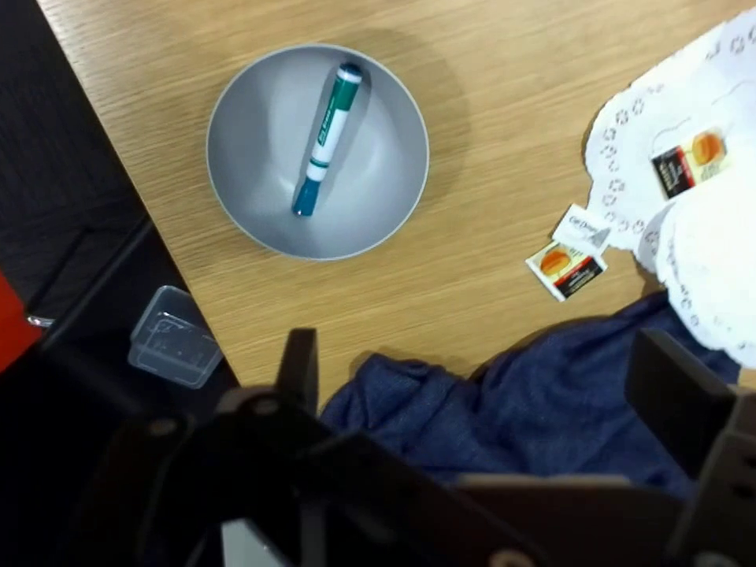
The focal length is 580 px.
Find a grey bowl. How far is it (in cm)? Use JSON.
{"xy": [272, 101], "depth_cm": 47.7}
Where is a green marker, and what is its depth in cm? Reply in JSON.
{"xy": [349, 73], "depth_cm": 44.9}
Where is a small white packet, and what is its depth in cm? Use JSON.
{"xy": [583, 229], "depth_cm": 55.8}
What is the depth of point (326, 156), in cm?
48.4
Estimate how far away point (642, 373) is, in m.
0.152
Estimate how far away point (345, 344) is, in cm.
60.7
